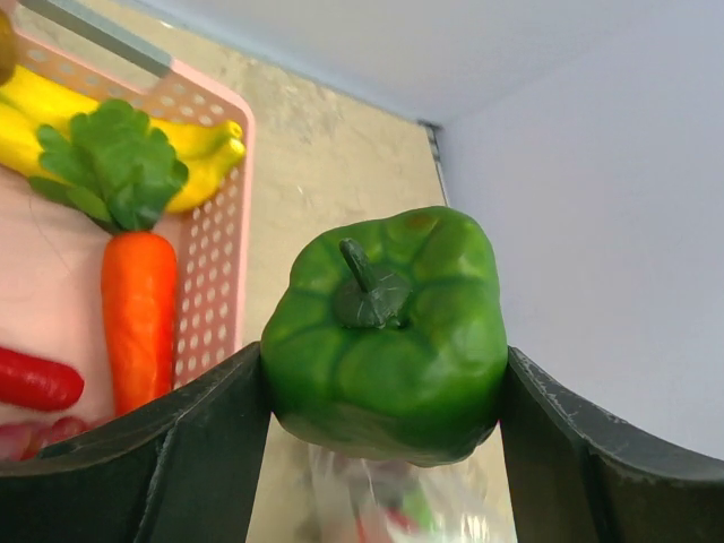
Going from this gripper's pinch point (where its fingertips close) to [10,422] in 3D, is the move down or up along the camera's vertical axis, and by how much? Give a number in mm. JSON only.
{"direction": "down", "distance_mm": 55}

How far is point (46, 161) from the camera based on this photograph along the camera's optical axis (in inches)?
12.33

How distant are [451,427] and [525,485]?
0.02 metres

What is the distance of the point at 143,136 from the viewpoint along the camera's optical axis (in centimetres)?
34.8

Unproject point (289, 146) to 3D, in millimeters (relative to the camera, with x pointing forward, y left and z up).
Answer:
(524, 76, 132)

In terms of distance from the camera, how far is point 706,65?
1.853 feet

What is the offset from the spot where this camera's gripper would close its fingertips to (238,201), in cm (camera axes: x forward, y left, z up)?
(20.5, 9.4, 7.4)

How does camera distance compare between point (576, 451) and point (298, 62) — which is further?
point (298, 62)

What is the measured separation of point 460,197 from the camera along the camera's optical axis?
795 millimetres

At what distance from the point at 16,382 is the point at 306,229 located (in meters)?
0.28

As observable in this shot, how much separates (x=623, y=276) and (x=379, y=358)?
0.62 m

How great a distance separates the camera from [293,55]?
1.847 ft

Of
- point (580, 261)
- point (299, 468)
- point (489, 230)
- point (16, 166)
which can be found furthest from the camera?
point (489, 230)

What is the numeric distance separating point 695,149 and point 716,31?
0.482 ft

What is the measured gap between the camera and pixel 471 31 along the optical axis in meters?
0.58

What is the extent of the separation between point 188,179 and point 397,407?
0.29 meters

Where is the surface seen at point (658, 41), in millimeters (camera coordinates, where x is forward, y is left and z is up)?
(602, -390, 303)

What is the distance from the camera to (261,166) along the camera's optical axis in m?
0.49

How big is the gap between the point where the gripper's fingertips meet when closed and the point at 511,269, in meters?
0.63

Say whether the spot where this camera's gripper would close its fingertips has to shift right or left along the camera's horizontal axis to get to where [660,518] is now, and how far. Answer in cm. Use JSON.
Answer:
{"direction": "right", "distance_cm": 2.4}

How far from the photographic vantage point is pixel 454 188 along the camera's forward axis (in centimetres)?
80.4

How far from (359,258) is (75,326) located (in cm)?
27.6

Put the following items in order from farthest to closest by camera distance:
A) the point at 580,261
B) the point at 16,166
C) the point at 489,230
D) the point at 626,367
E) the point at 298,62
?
the point at 489,230
the point at 580,261
the point at 626,367
the point at 298,62
the point at 16,166

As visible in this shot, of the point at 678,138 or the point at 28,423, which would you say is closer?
the point at 28,423

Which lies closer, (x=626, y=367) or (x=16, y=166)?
(x=16, y=166)

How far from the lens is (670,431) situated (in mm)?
583

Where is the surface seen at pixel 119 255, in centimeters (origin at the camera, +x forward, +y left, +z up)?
(32.7, 15.4, 1.0)
